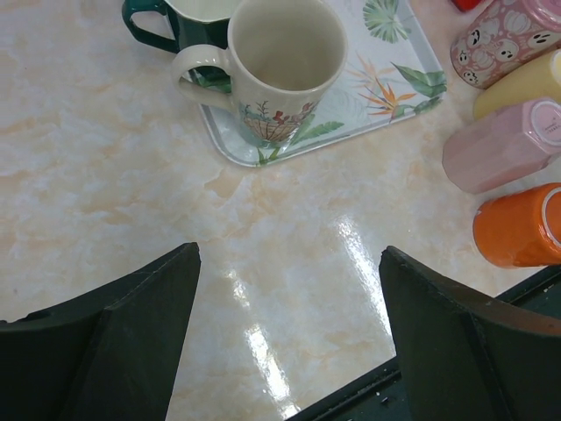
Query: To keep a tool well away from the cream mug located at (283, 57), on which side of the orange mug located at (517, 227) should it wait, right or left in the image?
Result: right
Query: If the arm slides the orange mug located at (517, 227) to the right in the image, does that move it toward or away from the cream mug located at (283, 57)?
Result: away from
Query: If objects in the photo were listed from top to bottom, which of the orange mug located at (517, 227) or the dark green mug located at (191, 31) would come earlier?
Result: the dark green mug
